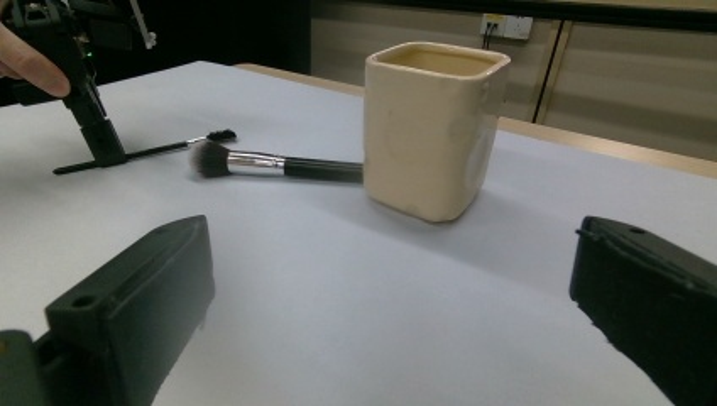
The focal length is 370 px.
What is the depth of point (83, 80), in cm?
29.1
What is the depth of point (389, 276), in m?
0.23
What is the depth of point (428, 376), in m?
0.17
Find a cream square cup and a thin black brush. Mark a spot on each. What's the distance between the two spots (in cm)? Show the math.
Cream square cup: at (433, 82), depth ≈ 21.3 cm
Thin black brush: at (215, 159), depth ≈ 31.7 cm
Difference in the image plane ≈ 17.0 cm
Depth difference = 31.7 − 21.3 = 10.4 cm
Total distance = √(difference in the image plane² + depth difference²) = √(17.0² + 10.4²) = 19.9 cm
